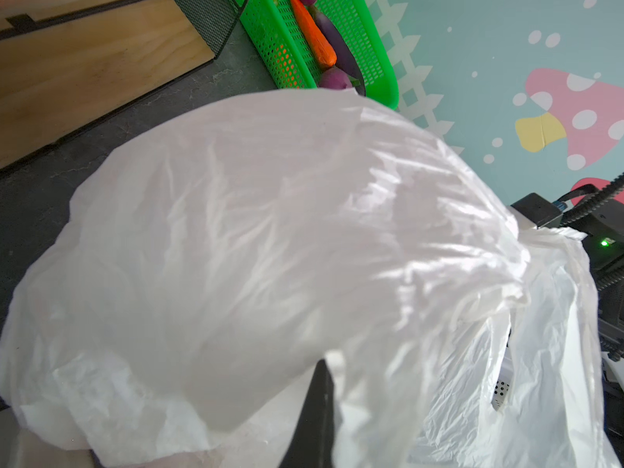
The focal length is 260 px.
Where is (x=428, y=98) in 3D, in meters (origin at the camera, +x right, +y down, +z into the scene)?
(0.265, -0.286, 0.561)

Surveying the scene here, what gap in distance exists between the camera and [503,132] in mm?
506

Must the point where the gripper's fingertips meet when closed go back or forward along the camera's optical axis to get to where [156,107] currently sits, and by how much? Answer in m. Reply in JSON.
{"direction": "forward", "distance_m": 0.245}

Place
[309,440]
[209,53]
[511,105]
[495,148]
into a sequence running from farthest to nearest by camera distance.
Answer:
[495,148] → [511,105] → [209,53] → [309,440]

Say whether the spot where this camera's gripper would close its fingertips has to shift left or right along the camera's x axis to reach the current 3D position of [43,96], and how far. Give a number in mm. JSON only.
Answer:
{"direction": "left", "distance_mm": 263}

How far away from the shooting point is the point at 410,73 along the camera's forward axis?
55.9 centimetres

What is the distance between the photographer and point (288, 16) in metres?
0.488

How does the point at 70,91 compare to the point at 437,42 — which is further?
the point at 437,42

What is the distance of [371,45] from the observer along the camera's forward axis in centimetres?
51.5

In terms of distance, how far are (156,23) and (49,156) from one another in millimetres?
199

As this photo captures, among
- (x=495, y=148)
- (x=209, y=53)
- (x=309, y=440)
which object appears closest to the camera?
(x=309, y=440)

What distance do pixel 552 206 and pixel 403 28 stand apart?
504mm

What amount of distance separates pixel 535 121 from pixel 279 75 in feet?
1.603

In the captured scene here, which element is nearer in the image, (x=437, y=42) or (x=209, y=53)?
(x=209, y=53)

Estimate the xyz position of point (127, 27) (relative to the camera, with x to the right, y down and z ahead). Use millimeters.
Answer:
(-214, -226, 319)

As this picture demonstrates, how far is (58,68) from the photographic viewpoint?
0.914ft

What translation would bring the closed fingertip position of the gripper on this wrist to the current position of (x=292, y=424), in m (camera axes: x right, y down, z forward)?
(-0.014, 0.015, 0.000)

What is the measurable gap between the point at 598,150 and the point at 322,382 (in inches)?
25.77

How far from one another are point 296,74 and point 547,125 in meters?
0.479

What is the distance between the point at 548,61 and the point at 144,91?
628mm

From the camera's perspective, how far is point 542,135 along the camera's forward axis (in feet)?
1.540

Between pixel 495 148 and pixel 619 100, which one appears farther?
pixel 495 148

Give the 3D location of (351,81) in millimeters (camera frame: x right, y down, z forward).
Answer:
(83, -293, 522)

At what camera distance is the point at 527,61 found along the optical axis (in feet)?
1.404

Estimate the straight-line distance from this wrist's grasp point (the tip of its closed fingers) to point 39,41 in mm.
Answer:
392

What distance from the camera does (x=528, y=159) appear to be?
1.650ft

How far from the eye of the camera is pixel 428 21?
19.21 inches
